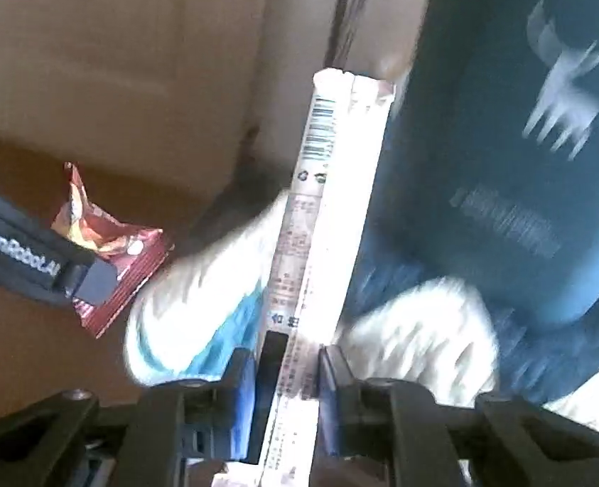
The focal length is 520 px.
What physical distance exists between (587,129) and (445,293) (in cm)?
16.2

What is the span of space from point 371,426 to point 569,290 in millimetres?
319

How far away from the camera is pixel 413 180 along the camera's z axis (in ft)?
1.23

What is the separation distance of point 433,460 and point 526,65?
0.27 m

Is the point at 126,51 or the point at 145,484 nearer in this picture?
the point at 145,484

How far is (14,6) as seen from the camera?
2.643ft

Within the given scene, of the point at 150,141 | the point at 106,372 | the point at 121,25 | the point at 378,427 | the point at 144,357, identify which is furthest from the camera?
the point at 150,141

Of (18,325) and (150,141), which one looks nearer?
(18,325)

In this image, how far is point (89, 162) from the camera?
99.9 centimetres

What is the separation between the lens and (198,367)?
1.527ft

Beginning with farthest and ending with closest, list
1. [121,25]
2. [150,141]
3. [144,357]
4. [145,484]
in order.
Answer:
[150,141]
[121,25]
[144,357]
[145,484]

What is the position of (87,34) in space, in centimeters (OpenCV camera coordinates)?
(-37.1, -36.5, 82.4)

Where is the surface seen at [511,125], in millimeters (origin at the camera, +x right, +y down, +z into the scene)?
(130, -71, 300)

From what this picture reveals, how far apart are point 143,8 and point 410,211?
2.055ft

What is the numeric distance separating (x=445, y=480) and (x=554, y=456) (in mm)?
22

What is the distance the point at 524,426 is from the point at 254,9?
773 mm

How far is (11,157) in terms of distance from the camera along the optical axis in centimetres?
100.2

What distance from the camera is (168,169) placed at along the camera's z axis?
974mm

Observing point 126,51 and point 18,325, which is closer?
point 18,325

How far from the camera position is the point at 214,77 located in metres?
0.83

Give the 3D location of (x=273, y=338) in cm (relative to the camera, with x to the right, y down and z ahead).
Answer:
(-0.7, 2.4, 13.4)

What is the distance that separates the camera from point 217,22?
76.6cm

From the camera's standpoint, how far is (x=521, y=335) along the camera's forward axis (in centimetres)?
36.7
